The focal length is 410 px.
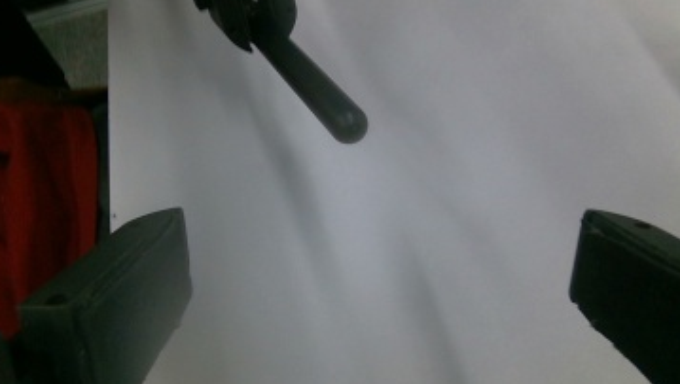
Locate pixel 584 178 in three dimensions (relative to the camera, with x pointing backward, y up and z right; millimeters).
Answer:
(-195, 6, 117)

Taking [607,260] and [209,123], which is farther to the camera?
[209,123]

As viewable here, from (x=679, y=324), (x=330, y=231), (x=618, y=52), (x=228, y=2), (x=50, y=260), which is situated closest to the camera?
(x=679, y=324)

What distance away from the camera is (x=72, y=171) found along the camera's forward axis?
0.282m

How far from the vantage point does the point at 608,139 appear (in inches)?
7.95

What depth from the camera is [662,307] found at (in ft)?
0.231

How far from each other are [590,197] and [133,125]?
23.7 cm

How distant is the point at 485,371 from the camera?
0.548 ft

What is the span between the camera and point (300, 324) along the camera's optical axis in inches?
7.10

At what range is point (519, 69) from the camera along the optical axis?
222 millimetres

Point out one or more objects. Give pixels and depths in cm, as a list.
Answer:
- pen [324,99]: 12.8 cm

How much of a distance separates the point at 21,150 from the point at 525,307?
12.16 inches

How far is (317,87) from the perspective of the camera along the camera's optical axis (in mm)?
132

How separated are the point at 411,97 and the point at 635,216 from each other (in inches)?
4.72

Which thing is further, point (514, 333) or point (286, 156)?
point (286, 156)

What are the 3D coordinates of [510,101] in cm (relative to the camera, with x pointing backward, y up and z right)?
(-21.5, 4.8, 8.9)

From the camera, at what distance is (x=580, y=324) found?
17.1 cm

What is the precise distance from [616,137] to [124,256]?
222mm
